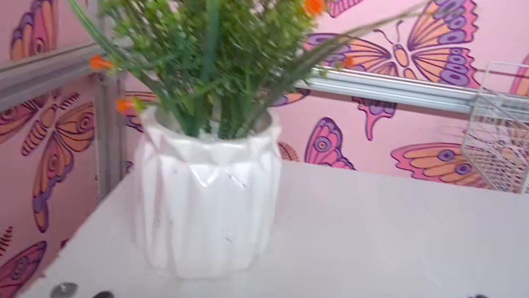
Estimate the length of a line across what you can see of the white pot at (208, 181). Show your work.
Actual span ≈ 7.9 cm
Edge pixels: (202, 277), (209, 139)
Span in pixels = √((209 − 202)² + (277 − 139)²) = 138 px
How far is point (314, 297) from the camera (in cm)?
20.0
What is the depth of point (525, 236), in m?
0.275
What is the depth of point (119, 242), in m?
0.220
